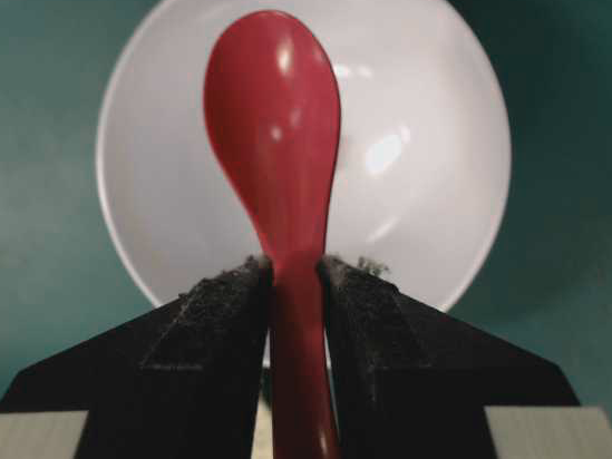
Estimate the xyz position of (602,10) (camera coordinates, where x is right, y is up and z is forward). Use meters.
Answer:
(0.119, 0.088, 0.293)

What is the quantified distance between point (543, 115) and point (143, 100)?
6.40 inches

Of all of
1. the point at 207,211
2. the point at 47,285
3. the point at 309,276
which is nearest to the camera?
the point at 309,276

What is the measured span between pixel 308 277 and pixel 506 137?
11.1 centimetres

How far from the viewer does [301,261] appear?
16.8 cm

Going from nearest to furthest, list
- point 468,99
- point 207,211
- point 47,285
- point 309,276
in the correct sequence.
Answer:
point 309,276, point 468,99, point 207,211, point 47,285

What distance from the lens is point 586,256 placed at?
303 mm

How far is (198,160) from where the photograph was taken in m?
0.303

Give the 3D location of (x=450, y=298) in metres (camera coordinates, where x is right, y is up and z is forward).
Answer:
(0.051, -0.024, 0.256)

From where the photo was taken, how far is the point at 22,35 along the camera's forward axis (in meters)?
0.343

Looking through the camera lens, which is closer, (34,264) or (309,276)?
(309,276)

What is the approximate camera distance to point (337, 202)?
0.312m

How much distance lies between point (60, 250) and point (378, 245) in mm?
156

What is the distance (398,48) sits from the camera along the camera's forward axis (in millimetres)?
284

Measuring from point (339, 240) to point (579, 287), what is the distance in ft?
0.338

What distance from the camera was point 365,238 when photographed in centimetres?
30.8

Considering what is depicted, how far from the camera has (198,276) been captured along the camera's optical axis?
29.1 cm

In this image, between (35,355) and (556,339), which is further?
(35,355)

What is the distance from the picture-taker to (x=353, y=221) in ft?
1.021

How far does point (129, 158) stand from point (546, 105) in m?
0.170

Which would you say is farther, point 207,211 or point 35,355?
point 35,355

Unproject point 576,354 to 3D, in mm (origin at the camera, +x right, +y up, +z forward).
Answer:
(116, -54, 308)
